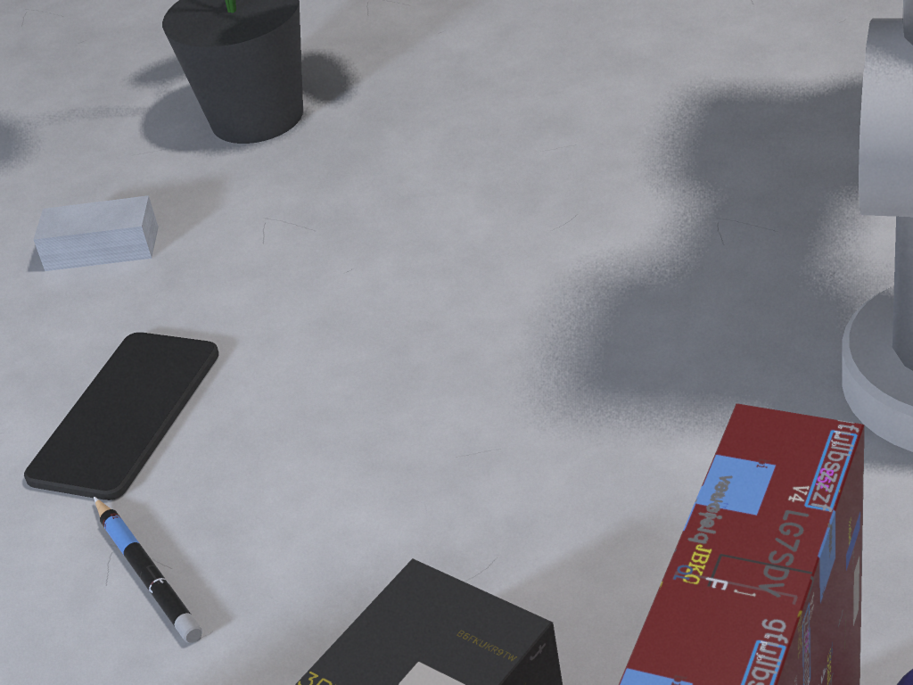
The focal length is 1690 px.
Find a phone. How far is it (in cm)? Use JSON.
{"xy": [121, 416], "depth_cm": 109.3}
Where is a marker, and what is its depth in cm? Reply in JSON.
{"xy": [149, 573], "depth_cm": 97.5}
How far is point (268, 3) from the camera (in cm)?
131.6
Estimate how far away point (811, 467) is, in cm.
68.2
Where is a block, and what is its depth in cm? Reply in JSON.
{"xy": [96, 233], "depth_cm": 122.6}
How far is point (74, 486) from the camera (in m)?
1.047
